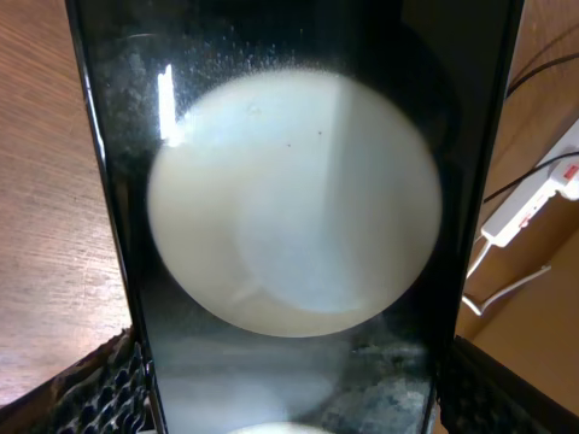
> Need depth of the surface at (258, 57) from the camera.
65 mm
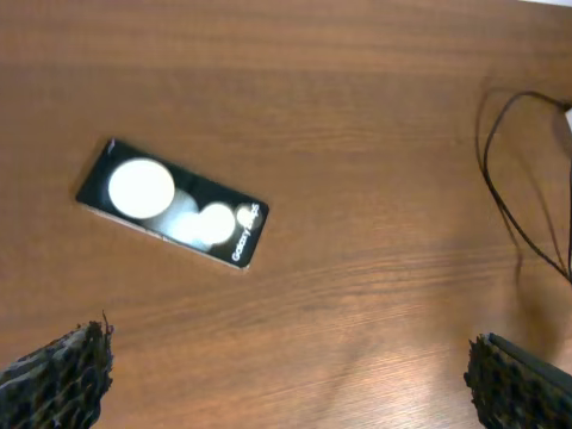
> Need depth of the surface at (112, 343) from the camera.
323 mm
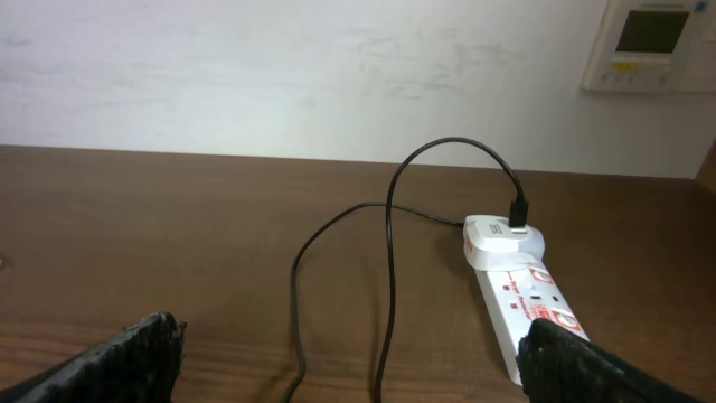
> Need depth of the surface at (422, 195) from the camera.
527 mm
